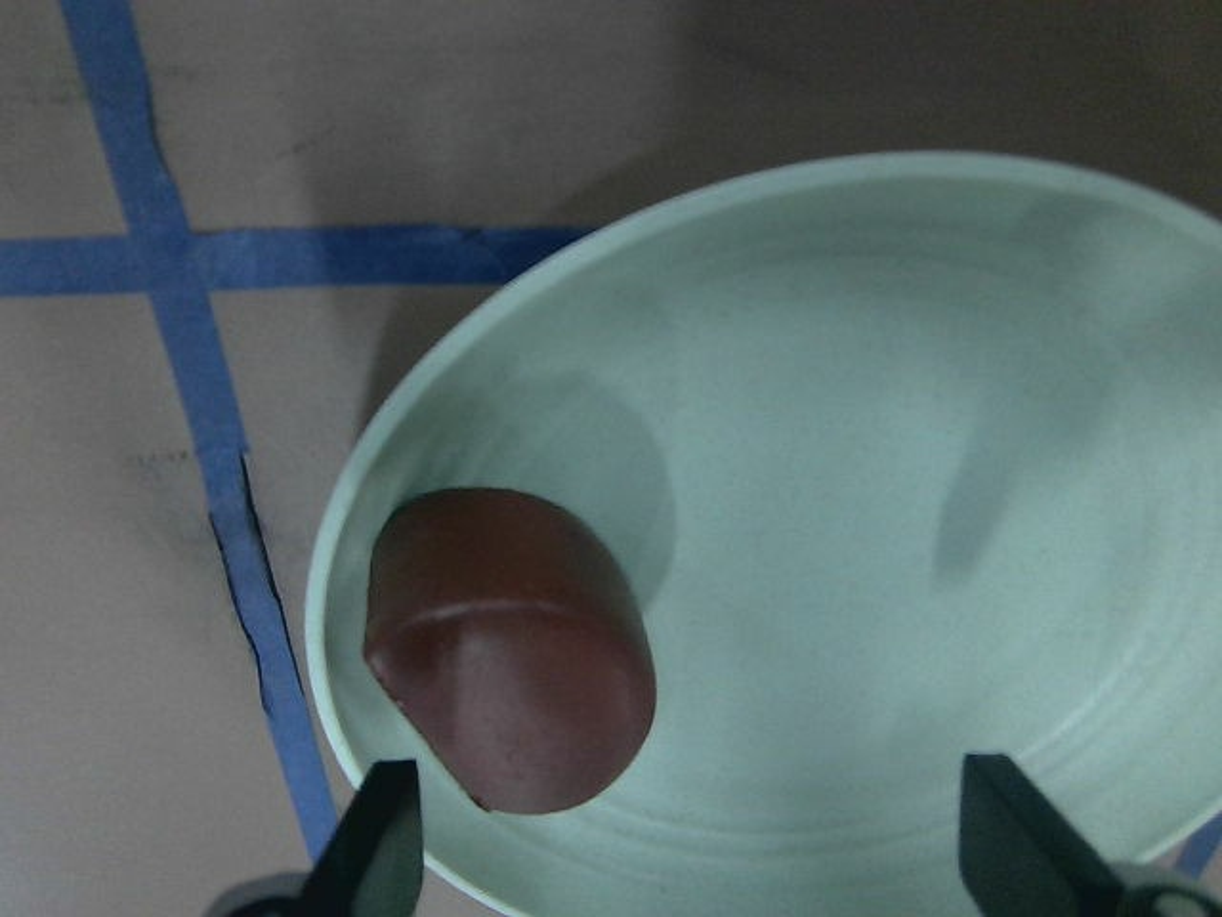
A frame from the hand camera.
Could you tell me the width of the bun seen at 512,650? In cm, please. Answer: Looks like 6.3 centimetres.
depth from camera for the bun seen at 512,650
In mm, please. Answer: Depth: 142 millimetres.
